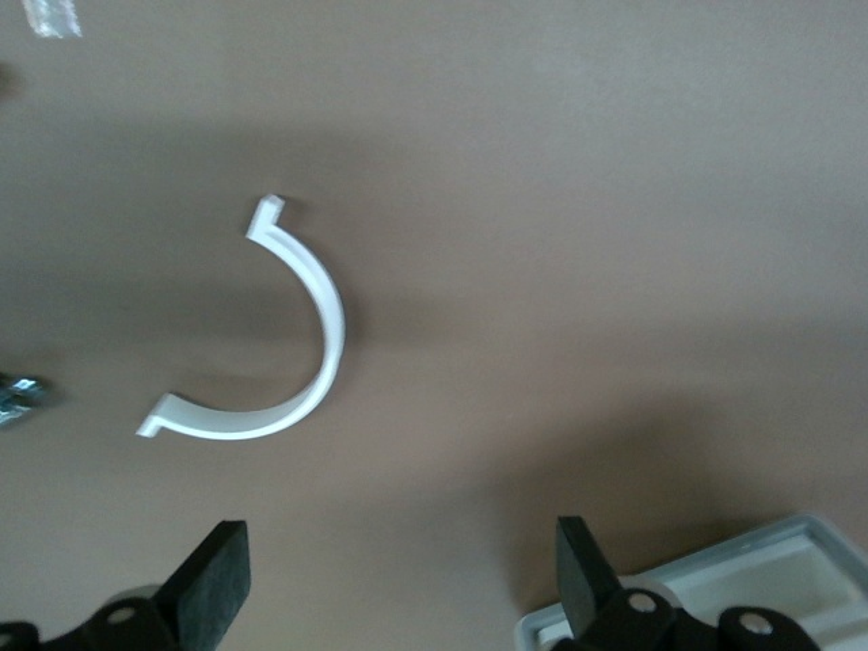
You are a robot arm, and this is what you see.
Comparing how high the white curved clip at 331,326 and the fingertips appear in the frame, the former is higher.
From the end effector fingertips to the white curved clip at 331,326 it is 205 mm.
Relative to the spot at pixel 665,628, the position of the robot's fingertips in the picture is higher.
